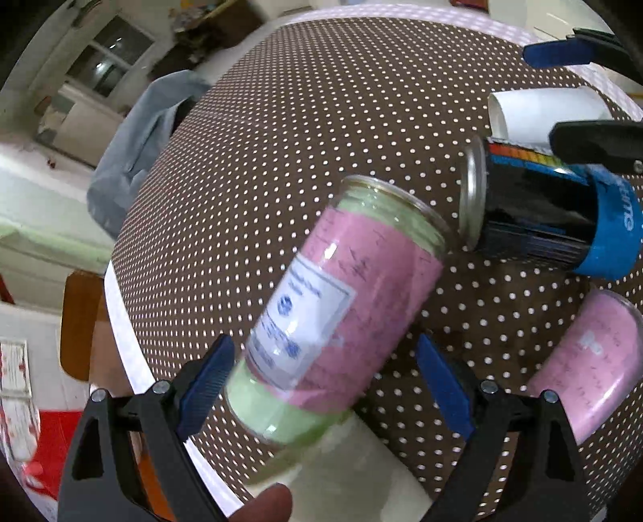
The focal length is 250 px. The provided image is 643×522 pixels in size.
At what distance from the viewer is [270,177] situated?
0.216 m

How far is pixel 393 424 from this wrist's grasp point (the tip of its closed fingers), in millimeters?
79

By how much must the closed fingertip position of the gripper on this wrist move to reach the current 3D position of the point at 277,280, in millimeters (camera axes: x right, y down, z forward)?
(-35, -26, 57)

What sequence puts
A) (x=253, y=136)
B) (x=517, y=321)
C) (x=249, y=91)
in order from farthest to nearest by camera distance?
(x=249, y=91), (x=253, y=136), (x=517, y=321)

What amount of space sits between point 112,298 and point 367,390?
46.3 centimetres

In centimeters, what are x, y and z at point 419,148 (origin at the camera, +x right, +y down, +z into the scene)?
(7.4, -9.2, 16.4)

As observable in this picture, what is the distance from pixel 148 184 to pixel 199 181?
0.191 m

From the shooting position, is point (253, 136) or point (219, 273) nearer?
point (219, 273)

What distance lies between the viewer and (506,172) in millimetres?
84

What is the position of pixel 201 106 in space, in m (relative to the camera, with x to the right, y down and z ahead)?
(-0.219, -0.293, 0.337)

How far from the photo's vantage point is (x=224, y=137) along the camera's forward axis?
0.271 metres

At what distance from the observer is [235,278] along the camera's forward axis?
207mm

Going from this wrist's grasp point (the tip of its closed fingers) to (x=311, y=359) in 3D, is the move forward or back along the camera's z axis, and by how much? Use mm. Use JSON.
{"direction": "back", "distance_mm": 32}

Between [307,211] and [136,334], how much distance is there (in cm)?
30.1

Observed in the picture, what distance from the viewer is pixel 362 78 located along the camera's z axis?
20.5 cm

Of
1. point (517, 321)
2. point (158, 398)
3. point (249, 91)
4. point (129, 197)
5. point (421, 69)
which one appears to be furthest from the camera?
point (129, 197)

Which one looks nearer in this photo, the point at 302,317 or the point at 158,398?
the point at 158,398

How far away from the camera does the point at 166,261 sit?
0.262 meters

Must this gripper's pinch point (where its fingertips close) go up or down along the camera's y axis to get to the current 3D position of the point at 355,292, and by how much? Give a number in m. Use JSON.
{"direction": "up", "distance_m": 0.025}

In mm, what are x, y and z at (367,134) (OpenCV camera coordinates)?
(37, -112, 184)

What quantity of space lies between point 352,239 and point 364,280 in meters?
0.017

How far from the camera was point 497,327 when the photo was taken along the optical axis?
0.391 ft

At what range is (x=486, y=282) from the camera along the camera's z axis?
0.128 metres

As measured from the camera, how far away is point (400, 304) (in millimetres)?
104

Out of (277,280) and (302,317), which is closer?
(302,317)

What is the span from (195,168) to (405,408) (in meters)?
0.348

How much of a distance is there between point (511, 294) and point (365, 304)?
100mm
